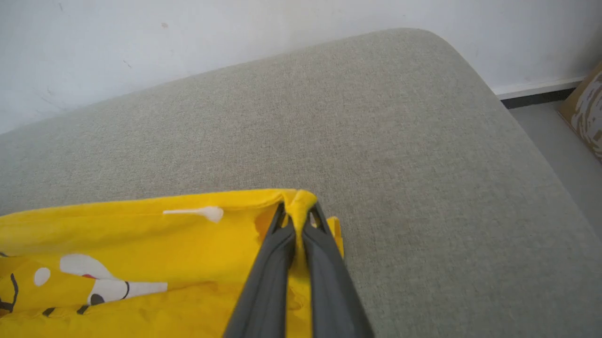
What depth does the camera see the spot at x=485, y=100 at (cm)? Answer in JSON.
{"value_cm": 24.4}
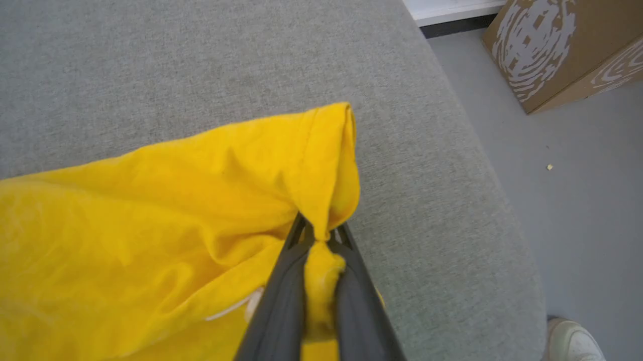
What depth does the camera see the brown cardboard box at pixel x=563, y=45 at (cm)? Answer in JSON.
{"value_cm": 44.6}
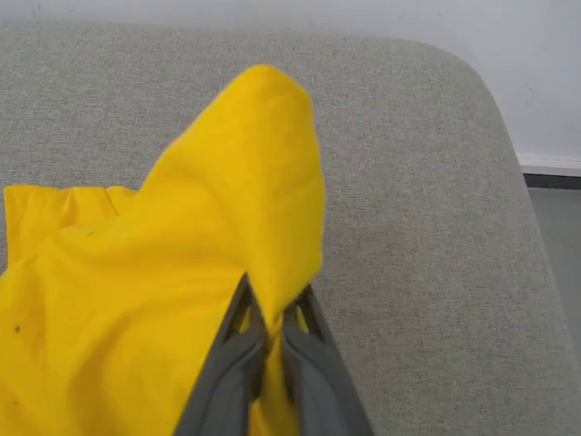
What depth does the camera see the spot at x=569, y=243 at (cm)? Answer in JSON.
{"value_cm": 68.2}
